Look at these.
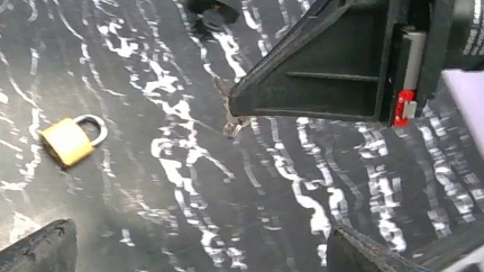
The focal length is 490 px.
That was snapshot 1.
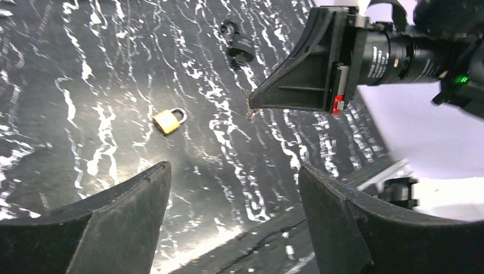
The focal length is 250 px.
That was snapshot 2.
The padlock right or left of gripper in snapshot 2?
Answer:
left
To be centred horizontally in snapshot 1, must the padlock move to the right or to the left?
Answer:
right
